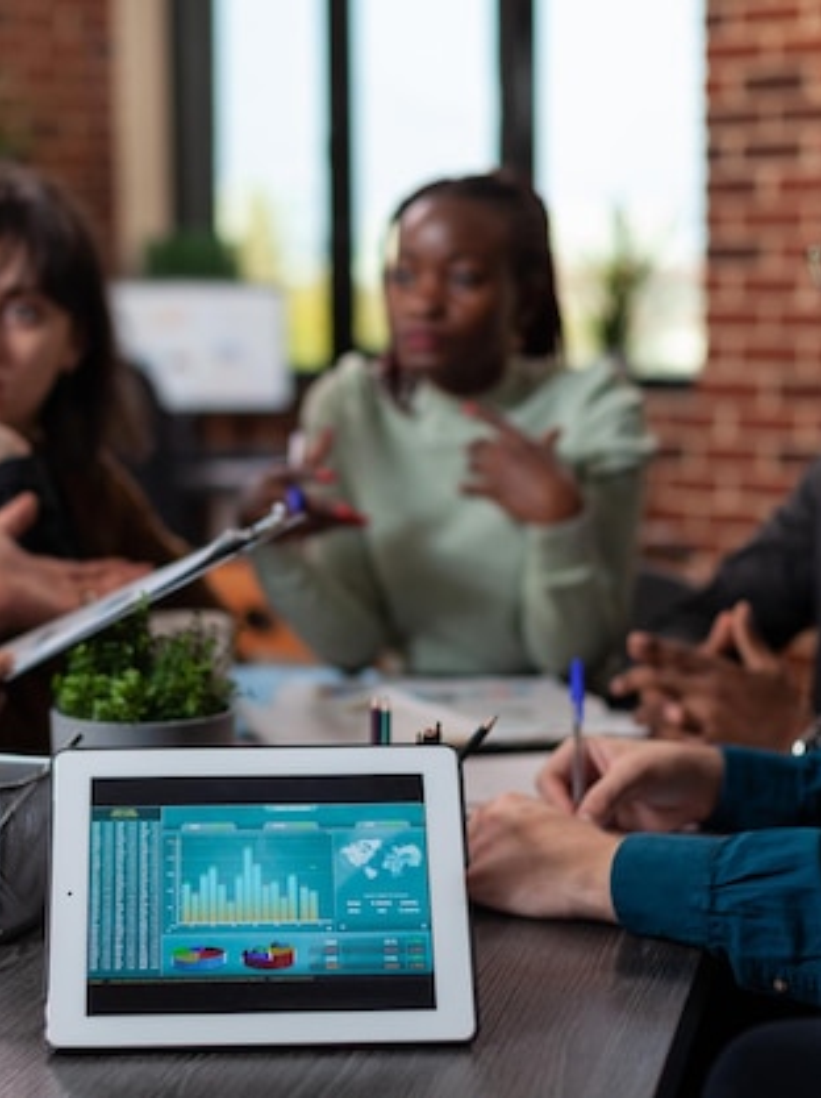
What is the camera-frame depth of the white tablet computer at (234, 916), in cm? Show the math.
Opposite edges: (46, 905), (467, 902)
Real size parallel to the image plane ≈ 27.0 cm
Apparent size = sqrt((467 - 46)^2 + (905 - 902)^2) = 421 px
Focal length ≈ 1970 px
Distance = focal length * real size / apparent size = 1970 * 27.0 / 421 = 126.3 cm
